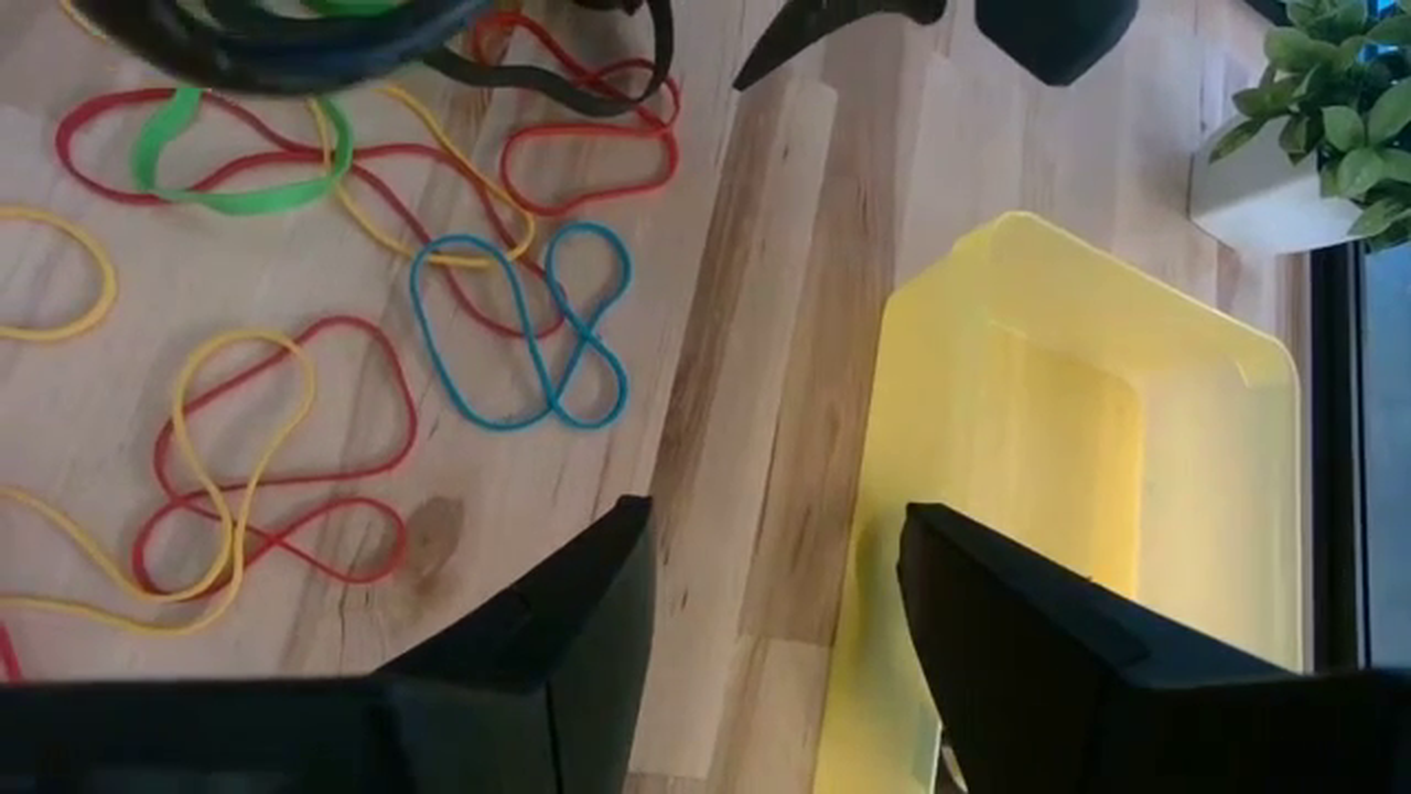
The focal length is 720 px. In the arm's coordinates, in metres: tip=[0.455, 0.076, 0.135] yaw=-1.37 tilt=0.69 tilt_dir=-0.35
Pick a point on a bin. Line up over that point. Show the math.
Bin: pixel (1059, 486)
Spot straight below the gripper: (583, 536)
Offset right in the picture ≈ 0.223 m
Offset up in the picture ≈ 0.025 m
Picture right, in the arm's axes = (cos(yaw), sin(yaw)) = (cos(-1.37), sin(-1.37)) = (0.199, -0.980)
Picture up, in the arm's axes = (-sin(yaw), cos(yaw)) = (0.980, 0.199)
Move = offset right * picture right + offset up * picture up = 0.223 * (0.199, -0.980) + 0.025 * (0.980, 0.199) = (0.069, -0.214) m
Target = tip + move = (0.455, 0.076) + (0.069, -0.214) = (0.524, -0.138) m
Length of the move = sqrt(0.069^2 + (-0.214)^2) = 0.225 m
Lined up already (within 0.02 m)? 0.225 >= 0.02, so no
